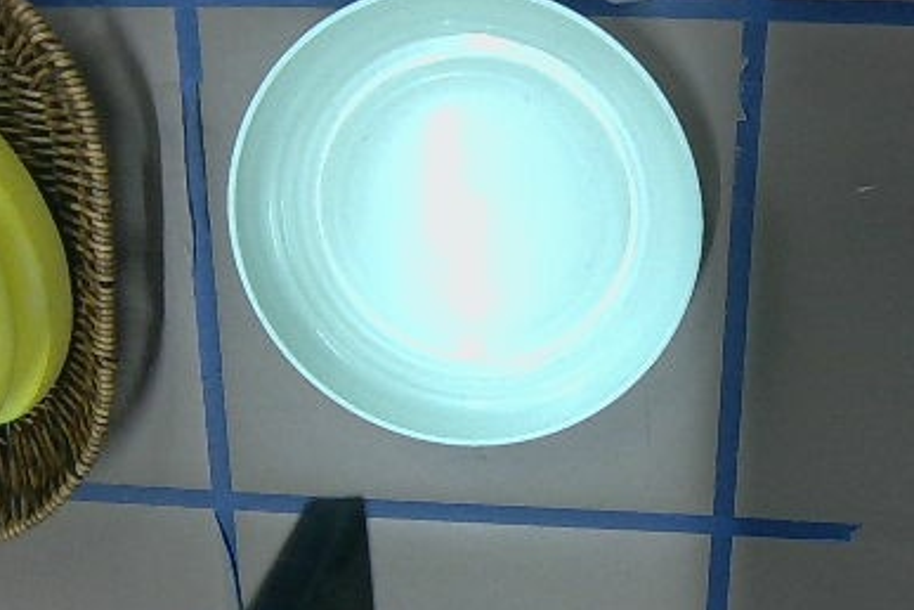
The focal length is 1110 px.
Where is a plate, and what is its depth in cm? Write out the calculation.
Position in the image: (466, 216)
Edges: (230, 212), (700, 212)
Apparent span = 700 − 230 = 470 px
True span ≈ 19.6 cm
Depth = focal length × true span ÷ apparent span = 1110 × 19.6 ÷ 470 = 46.3 cm
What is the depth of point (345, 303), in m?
0.485
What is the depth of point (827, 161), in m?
0.464
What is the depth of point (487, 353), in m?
0.490
